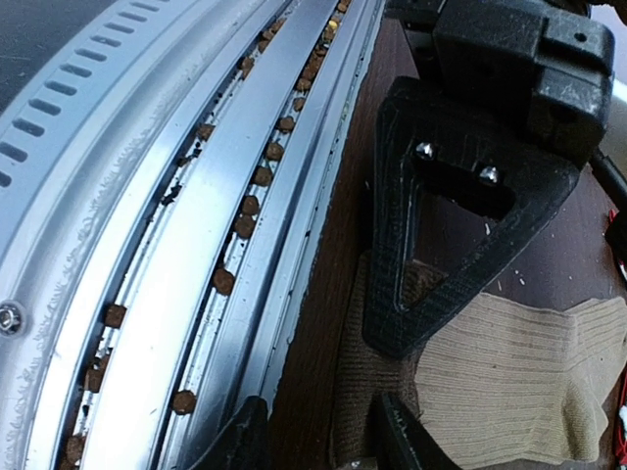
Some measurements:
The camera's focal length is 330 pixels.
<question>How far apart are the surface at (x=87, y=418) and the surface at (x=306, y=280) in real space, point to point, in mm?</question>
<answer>90 mm</answer>
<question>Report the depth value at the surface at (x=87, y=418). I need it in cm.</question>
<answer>7.5 cm</answer>
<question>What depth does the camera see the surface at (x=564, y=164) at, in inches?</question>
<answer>2.9 in</answer>
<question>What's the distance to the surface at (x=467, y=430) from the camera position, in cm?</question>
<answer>11.5 cm</answer>
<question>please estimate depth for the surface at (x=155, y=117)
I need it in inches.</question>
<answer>4.4 in</answer>
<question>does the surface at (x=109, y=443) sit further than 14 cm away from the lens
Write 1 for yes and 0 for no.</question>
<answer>0</answer>
